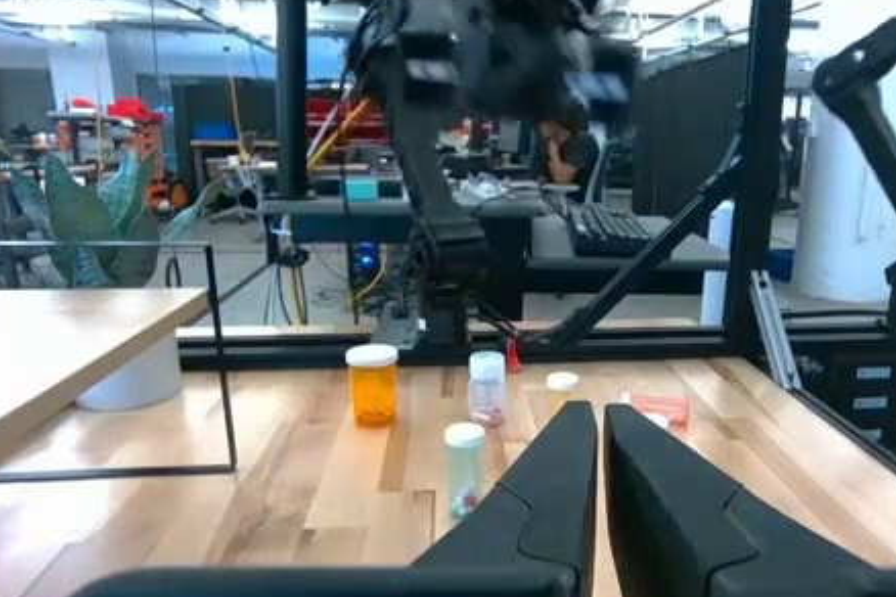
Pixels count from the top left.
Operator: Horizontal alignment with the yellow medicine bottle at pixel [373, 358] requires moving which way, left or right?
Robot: left
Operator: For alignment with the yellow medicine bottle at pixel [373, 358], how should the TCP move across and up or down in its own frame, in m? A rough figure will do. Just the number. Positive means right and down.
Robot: -0.13, 0.14
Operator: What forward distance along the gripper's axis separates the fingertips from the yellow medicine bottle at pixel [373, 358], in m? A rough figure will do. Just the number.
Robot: 0.35
